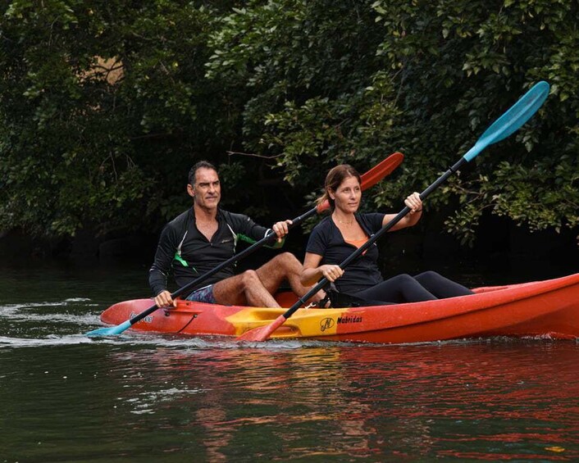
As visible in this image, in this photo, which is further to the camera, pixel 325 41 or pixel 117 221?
pixel 117 221

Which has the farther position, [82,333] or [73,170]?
[73,170]

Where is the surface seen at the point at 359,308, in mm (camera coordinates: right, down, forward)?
(457, 502, 14469)

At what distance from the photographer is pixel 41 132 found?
30.6m

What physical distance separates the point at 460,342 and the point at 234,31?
12364 mm

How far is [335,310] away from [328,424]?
5.07 m

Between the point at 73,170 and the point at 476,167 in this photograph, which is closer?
the point at 476,167

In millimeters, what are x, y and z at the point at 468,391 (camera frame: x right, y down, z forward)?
(885, 790, 10969)

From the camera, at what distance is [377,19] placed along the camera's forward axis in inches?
810

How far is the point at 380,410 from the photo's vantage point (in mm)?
10117

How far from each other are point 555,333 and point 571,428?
195 inches

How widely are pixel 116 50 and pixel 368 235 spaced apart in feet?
52.1

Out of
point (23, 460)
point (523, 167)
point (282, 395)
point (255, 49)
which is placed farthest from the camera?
point (255, 49)

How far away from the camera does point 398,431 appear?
9.29 meters

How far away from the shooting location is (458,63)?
22.6 m

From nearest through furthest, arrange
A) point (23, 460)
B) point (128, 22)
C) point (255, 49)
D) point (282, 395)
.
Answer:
point (23, 460) < point (282, 395) < point (255, 49) < point (128, 22)

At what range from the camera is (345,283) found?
14891 millimetres

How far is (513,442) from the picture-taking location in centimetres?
880

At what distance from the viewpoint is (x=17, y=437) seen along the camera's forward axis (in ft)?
31.2

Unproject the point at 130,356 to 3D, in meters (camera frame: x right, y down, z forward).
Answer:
(-1.03, 0.81, 14.41)

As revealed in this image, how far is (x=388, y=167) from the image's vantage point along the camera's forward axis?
723 inches

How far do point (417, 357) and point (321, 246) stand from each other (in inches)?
68.3

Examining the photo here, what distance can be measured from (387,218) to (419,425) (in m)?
5.53
